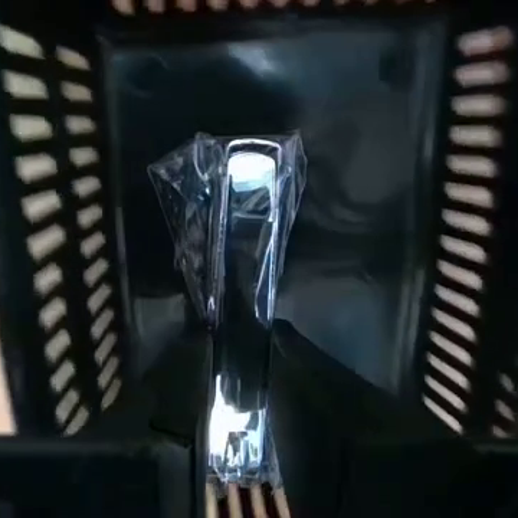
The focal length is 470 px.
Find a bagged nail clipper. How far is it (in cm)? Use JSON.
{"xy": [228, 180], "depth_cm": 9.1}
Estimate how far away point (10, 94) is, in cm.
8.6
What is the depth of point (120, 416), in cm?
6.3
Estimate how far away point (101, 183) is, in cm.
12.0
